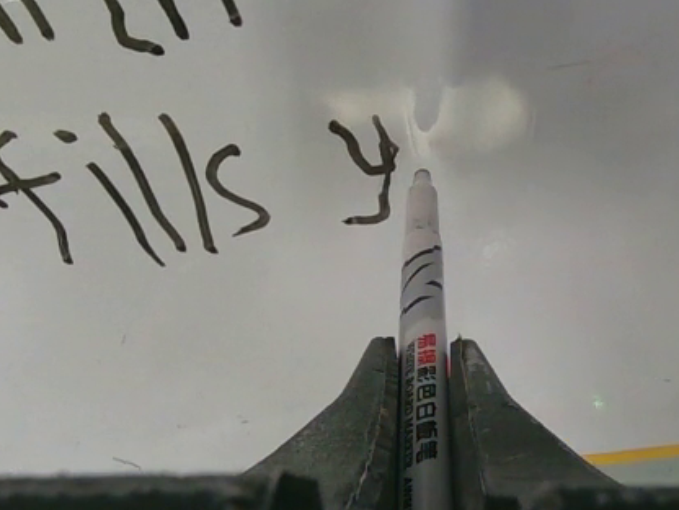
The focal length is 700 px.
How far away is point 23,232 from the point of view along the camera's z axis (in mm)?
244

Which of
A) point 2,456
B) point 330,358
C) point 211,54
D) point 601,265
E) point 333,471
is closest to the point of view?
point 333,471

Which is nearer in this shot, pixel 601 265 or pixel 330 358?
pixel 601 265

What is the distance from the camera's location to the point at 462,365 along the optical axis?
11.9cm

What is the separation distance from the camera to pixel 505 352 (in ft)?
0.839

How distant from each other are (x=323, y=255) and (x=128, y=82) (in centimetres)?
7.9

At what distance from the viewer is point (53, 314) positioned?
26.4cm

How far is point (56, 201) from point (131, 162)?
0.101 ft

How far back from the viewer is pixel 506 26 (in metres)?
0.188

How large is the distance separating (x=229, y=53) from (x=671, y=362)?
189mm

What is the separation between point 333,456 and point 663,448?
0.801 ft

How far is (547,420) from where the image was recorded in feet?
0.903

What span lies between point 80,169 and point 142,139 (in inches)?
0.92

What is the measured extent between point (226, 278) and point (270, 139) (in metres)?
0.056

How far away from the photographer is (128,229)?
240mm

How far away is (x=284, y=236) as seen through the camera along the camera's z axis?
0.235 metres

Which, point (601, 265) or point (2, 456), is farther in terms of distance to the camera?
point (2, 456)

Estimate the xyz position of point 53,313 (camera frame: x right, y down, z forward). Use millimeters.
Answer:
(-100, 21, 263)

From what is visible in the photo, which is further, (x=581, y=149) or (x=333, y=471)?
(x=581, y=149)

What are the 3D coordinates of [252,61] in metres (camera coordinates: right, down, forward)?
(-0.024, -0.054, 0.202)

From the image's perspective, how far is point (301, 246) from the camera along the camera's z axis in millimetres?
237

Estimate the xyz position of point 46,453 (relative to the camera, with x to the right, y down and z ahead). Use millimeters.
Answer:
(-121, 83, 308)

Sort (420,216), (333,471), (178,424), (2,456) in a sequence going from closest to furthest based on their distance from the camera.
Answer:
(333,471) → (420,216) → (178,424) → (2,456)
